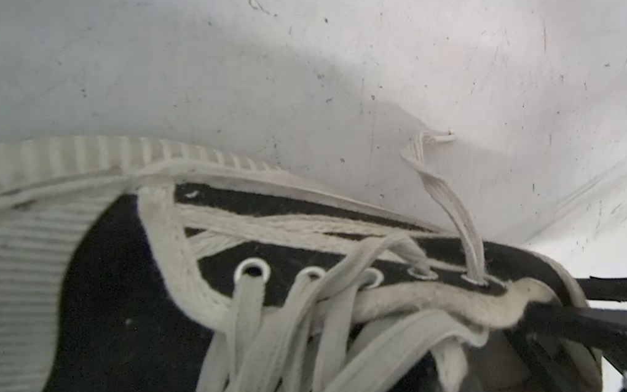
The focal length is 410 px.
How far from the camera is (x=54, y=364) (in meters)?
0.132

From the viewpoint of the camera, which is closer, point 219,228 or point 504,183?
point 219,228

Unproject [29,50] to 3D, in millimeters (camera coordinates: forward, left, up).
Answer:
(135, 72, 37)

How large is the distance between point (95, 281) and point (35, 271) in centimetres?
1.2

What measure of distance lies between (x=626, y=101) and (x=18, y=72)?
0.334 m

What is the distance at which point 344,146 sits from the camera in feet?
0.572

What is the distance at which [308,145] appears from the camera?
16.8 centimetres

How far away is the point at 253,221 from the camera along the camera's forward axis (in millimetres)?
129

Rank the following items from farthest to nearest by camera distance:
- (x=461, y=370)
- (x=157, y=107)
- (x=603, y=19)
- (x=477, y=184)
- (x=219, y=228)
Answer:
1. (x=603, y=19)
2. (x=477, y=184)
3. (x=157, y=107)
4. (x=219, y=228)
5. (x=461, y=370)

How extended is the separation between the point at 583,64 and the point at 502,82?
0.082 meters

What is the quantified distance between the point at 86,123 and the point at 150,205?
0.102 ft

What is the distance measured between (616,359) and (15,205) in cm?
17.6

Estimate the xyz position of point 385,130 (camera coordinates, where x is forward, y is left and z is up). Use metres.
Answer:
(0.181, -0.032, 0.027)

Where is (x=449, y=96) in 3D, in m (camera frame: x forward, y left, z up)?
(0.192, -0.066, 0.045)

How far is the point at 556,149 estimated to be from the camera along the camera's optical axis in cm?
23.2

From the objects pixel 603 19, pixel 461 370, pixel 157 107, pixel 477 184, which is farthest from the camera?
pixel 603 19

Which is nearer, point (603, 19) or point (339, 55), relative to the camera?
point (339, 55)

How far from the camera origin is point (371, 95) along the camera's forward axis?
0.176 m

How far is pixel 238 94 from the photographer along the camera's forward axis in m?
0.156

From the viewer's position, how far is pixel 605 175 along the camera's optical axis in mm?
259

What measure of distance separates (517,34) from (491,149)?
6.3cm

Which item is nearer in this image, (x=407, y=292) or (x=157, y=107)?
(x=407, y=292)

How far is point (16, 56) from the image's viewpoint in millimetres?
134
